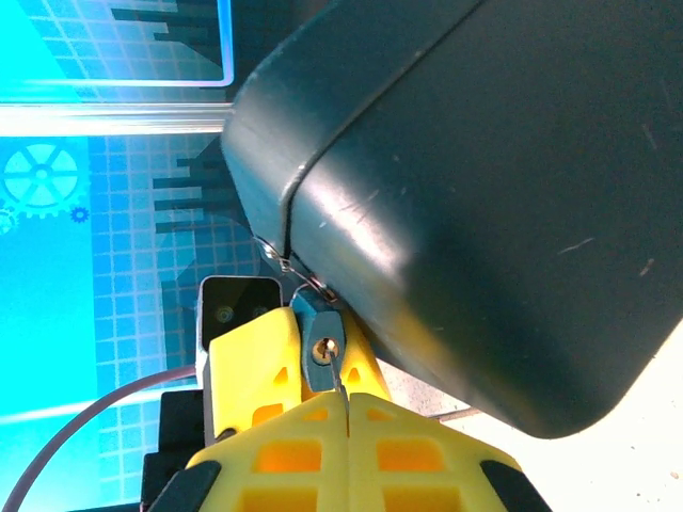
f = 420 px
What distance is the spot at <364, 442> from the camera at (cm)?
~6.9 centimeters
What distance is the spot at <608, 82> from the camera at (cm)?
~6.3 centimeters
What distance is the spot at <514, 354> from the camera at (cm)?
~6.5 centimeters
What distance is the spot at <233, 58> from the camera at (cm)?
~68.0 centimeters
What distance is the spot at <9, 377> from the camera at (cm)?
~65.6 centimeters
